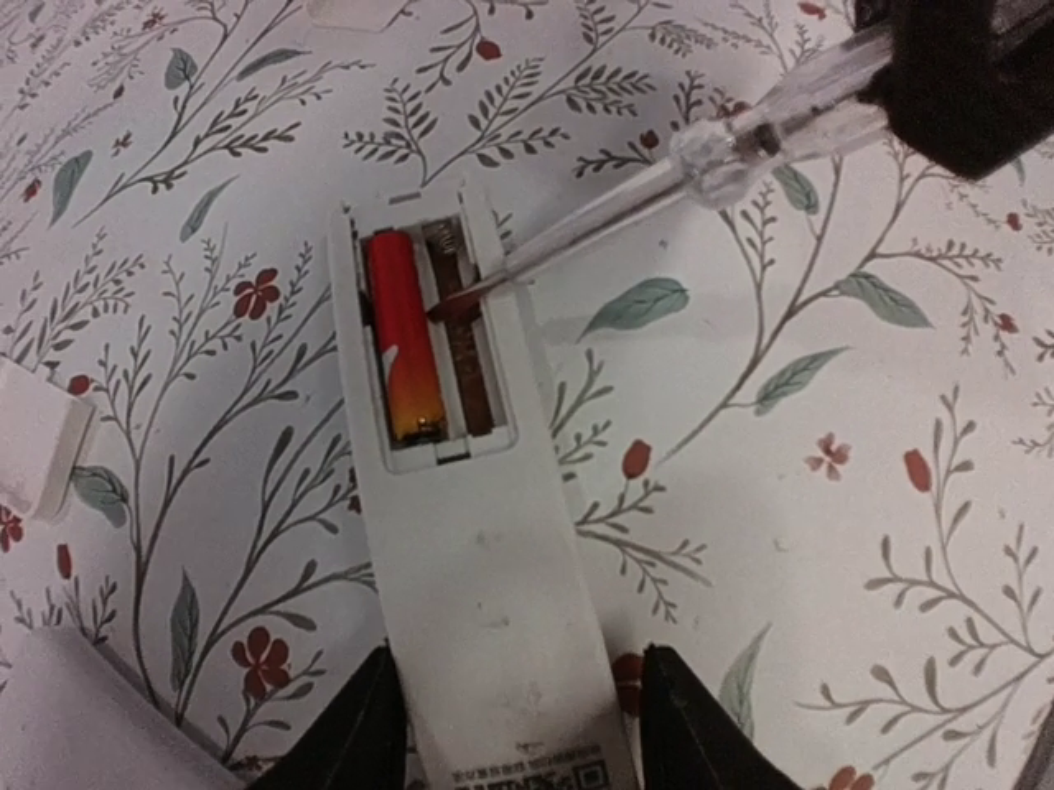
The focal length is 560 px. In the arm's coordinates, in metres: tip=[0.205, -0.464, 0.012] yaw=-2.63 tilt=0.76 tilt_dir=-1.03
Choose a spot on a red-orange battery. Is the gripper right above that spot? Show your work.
Red-orange battery: at (415, 410)
Spot straight below the gripper: (524, 672)
Offset right in the image ≈ -0.018 m
Offset up in the image ≈ 0.047 m
Image right, in the arm's axes = (cos(yaw), sin(yaw)) = (cos(-2.63), sin(-2.63)) = (-0.872, -0.490)
Image up, in the arm's axes = (-sin(yaw), cos(yaw)) = (0.490, -0.872)
Move = offset right * image right + offset up * image up = -0.018 * (-0.872, -0.490) + 0.047 * (0.490, -0.872) = (0.039, -0.032) m
New position = tip + move = (0.205, -0.464) + (0.039, -0.032) = (0.244, -0.496) m
Distance to move = sqrt(0.039^2 + (-0.032)^2) = 0.050 m
Lined up (within 0.02 m)? 0.050 >= 0.02, so no
